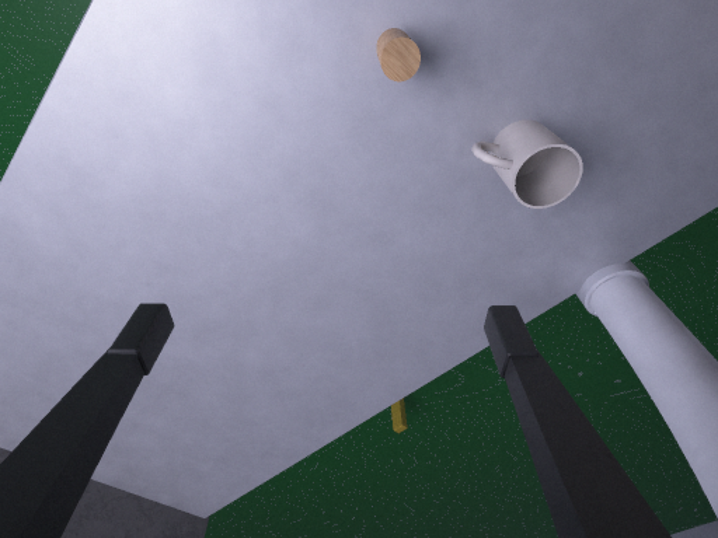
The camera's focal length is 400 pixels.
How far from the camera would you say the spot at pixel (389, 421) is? about 240.5 cm
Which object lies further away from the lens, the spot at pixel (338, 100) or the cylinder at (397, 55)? the spot at pixel (338, 100)
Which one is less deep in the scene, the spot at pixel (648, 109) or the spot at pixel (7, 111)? the spot at pixel (648, 109)
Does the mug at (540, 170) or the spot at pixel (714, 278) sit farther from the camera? the spot at pixel (714, 278)
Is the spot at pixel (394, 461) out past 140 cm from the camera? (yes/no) yes
